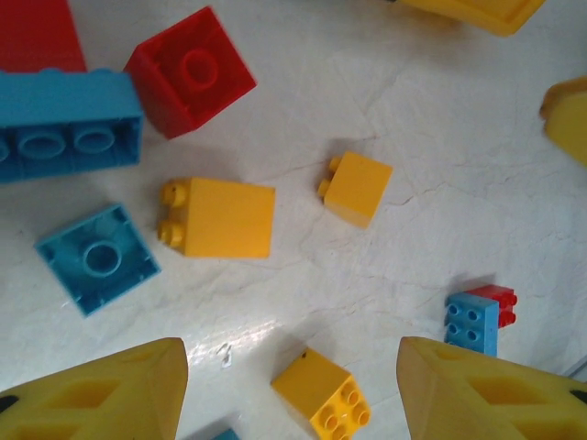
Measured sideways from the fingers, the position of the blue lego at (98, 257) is 7.2 cm left.
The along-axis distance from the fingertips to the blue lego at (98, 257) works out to 4.8 cm.
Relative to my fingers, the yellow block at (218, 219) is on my left.
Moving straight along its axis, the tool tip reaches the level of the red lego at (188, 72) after 7.0 cm.
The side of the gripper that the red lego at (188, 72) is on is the left.
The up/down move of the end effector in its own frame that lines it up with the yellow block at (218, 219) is 0.9 cm up.
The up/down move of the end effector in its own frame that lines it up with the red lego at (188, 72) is 6.4 cm up.
